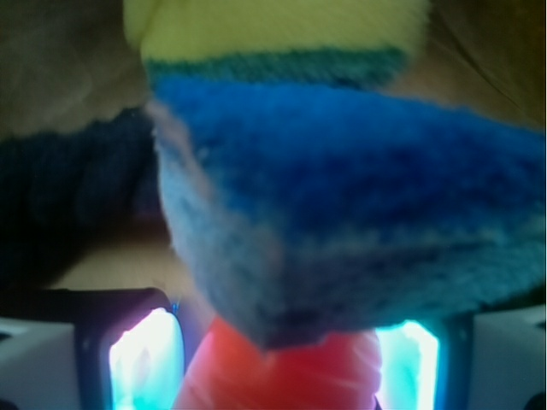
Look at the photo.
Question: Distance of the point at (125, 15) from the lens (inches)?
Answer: approximately 2.9 inches

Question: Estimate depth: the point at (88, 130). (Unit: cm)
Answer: approximately 7.7 centimeters

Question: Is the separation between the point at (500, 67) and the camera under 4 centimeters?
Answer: no

